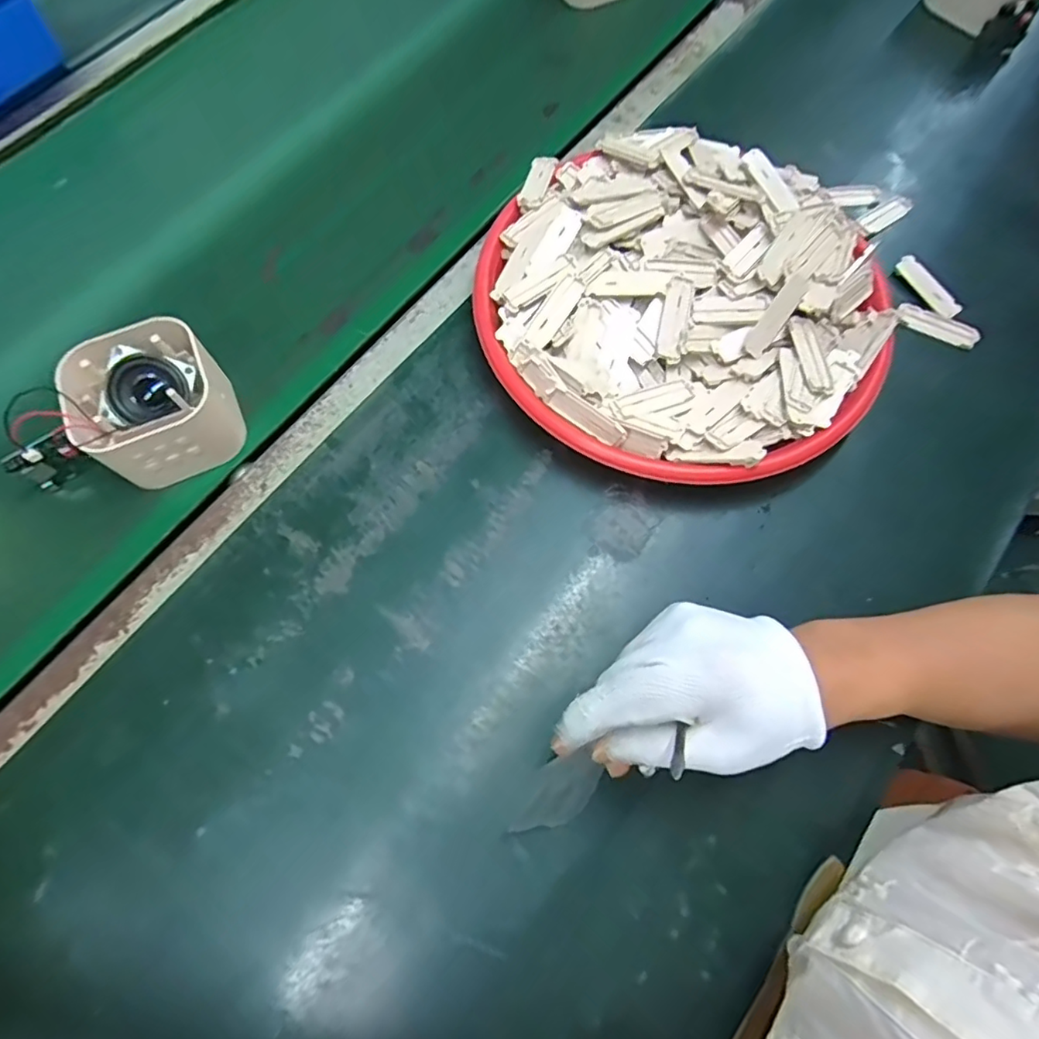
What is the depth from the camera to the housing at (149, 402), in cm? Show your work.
Edge pixels: (66, 435), (228, 377)
True size across the view ~ 11.7 cm
Apparent size = sqrt((228 - 66)**2 + (435 - 377)**2) = 172 px
Focal length ~ 590 px
Distance from the camera = focal length * true size / apparent size = 590 * 11.7 / 172 = 40.1 cm
